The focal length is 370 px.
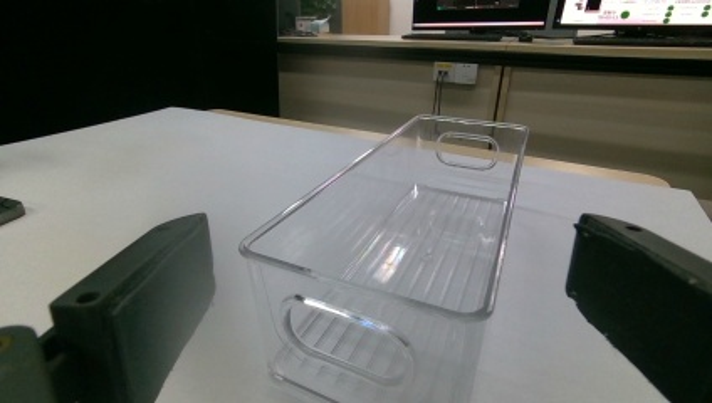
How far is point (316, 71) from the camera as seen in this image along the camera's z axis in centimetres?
173.6

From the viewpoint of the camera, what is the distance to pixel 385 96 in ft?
5.34

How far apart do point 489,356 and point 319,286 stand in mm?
110

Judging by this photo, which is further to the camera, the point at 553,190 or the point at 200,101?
the point at 200,101

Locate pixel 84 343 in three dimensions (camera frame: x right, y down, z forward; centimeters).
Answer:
(-3.9, 2.1, 5.2)

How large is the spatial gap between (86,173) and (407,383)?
438mm

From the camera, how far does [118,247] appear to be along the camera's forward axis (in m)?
0.28

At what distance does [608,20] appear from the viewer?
1412mm

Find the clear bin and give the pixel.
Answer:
[378,294]

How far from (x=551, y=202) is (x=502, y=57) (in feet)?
3.66

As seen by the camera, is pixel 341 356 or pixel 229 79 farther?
pixel 229 79

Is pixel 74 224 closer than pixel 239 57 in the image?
Yes

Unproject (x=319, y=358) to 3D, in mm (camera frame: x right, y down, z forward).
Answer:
(-15, 69, 159)

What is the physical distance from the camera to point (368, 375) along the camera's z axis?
0.503 feet

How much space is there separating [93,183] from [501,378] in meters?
0.42

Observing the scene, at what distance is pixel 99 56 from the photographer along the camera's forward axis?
3.849ft

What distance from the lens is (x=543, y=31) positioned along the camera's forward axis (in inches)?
60.56

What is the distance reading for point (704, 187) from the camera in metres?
1.25
